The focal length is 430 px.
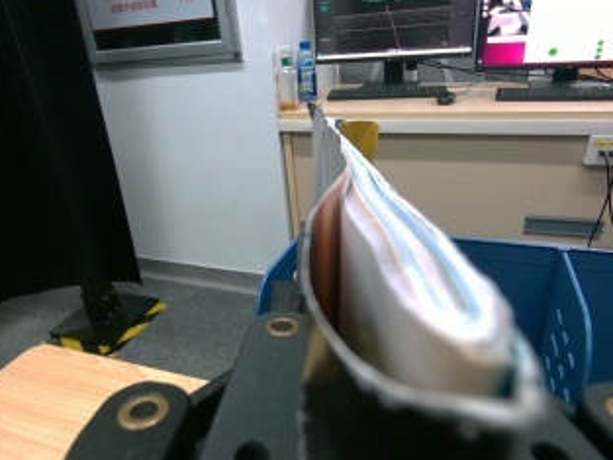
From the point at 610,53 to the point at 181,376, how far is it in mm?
1579

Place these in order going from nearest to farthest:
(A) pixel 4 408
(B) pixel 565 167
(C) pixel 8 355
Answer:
(A) pixel 4 408 < (B) pixel 565 167 < (C) pixel 8 355

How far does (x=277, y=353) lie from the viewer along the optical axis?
0.223 ft

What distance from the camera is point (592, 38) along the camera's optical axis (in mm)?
1351

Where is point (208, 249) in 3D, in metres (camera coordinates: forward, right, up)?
(1.801, -0.414, -0.083)

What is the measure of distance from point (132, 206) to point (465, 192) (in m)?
1.339

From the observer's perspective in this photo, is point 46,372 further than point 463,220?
No

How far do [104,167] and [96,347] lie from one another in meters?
0.649

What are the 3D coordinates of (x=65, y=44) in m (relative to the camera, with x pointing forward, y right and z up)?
(1.280, -0.730, 0.565)

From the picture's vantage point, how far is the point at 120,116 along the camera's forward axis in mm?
1636

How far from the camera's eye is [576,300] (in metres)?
0.211

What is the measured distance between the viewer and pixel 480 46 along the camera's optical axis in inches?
58.10

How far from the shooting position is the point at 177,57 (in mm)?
1457

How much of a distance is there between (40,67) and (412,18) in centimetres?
125.7

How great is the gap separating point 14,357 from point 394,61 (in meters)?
1.802

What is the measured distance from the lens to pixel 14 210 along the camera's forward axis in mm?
1506

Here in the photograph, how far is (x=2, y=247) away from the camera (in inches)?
60.05

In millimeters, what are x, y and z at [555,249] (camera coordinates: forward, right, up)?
(256, 150, -12)

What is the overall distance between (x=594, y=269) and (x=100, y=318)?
1746 mm

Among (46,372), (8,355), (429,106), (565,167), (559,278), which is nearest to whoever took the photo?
(559,278)

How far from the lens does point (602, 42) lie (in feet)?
4.418

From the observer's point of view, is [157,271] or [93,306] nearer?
[93,306]
